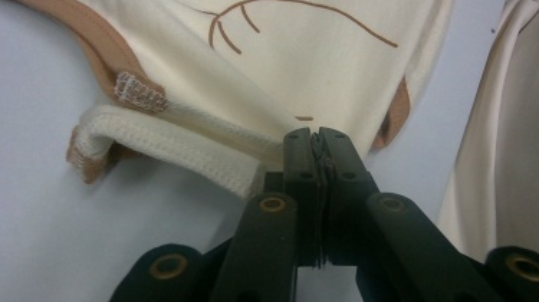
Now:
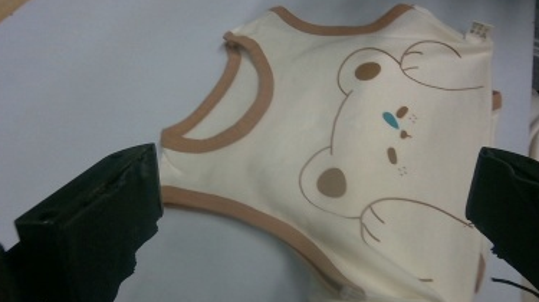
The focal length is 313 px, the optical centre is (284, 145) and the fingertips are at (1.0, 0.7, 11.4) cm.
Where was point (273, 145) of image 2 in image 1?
out of view
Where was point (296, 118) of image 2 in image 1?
out of view
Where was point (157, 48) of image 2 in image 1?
out of view
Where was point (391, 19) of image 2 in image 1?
out of view
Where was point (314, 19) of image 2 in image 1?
out of view
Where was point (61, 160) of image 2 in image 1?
out of view
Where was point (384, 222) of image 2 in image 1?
[259, 30]
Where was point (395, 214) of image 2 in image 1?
[281, 23]
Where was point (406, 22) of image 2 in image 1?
out of view
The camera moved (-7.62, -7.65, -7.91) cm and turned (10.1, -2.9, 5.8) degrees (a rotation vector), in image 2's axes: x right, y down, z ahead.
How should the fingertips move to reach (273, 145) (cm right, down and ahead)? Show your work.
In image 1: out of view, so can't triangulate
Estimated depth ≈ 24.3 cm
Right of the camera = (x - centre x) × depth / focal length = (273 - 284) × 24.3 / 313 = -0.9 cm
Down from the camera = (y - centre y) × depth / focal length = (145 - 145) × 24.3 / 313 = 0.0 cm
From the fingertips = (right, down, depth) - fingertips = (-0.9, 0.0, 24.3) - (1.0, 0.7, 11.4) = (-1.9, -0.7, 12.9) cm
Between the fingers? no
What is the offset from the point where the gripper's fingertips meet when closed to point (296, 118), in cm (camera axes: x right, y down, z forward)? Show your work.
In image 1: out of view, so can't triangulate
Estimated depth ≈ 25.5 cm
Right of the camera = (x - centre x) × depth / focal length = (296 - 284) × 25.5 / 313 = 1.0 cm
Down from the camera = (y - centre y) × depth / focal length = (118 - 145) × 25.5 / 313 = -2.2 cm
From the fingertips = (right, down, depth) - fingertips = (1.0, -2.2, 25.5) - (1.0, 0.7, 11.4) = (0.0, -2.9, 14.1) cm
Between the fingers? no
